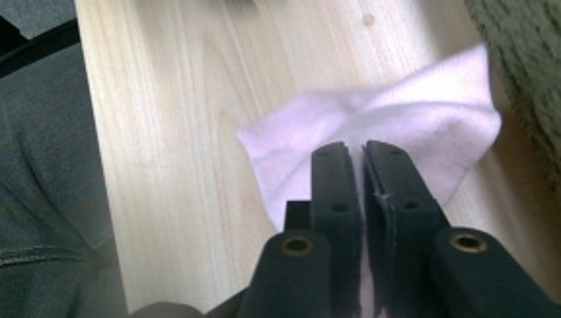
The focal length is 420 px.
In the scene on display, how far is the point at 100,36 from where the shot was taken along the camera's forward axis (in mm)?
242

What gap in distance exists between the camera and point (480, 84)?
158mm

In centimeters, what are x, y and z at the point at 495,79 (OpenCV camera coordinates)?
(9.1, -3.4, 17.0)

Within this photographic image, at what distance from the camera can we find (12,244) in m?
0.324

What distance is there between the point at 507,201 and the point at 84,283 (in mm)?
307

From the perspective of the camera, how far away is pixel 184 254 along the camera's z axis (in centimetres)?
20.2

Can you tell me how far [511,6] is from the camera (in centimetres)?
13.7

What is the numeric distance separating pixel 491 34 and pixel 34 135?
327 mm

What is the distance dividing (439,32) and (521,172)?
0.070 meters

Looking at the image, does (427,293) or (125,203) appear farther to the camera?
(125,203)

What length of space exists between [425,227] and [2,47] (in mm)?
581

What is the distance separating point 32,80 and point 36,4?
1072mm

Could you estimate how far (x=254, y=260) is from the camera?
19.1 centimetres

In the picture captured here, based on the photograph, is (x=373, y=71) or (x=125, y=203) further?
(x=125, y=203)

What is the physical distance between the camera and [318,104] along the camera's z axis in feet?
0.623

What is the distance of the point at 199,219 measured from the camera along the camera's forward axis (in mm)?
203

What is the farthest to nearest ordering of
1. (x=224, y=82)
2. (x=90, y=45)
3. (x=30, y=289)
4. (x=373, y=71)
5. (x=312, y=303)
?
(x=30, y=289), (x=90, y=45), (x=224, y=82), (x=373, y=71), (x=312, y=303)

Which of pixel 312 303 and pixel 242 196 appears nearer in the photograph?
pixel 312 303

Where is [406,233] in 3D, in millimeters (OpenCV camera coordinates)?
(23, 13, 76)

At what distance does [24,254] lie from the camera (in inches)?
12.74

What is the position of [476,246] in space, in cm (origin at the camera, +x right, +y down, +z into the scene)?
(3.2, 1.5, 6.8)

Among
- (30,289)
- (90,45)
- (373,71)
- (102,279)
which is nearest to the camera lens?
(373,71)

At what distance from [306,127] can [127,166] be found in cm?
9.6
